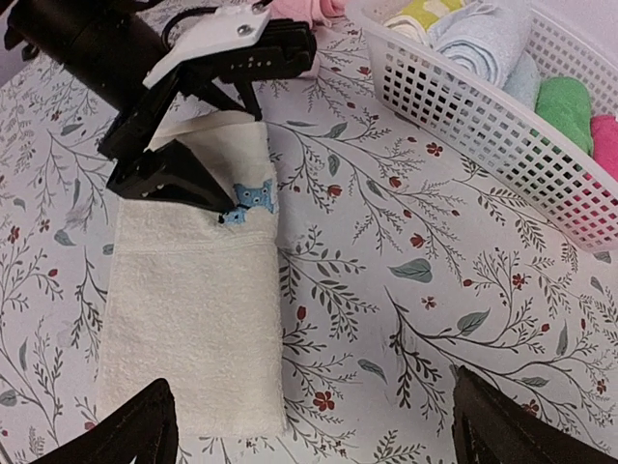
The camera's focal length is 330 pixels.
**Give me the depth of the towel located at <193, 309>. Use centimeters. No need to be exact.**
21 centimeters.

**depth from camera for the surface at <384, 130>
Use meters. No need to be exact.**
0.30 meters.

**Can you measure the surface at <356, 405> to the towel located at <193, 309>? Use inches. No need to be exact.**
5 inches.

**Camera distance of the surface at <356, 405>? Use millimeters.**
194 millimeters.

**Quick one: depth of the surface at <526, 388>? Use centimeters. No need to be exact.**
20 centimeters.

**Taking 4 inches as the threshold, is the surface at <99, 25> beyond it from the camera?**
Yes.

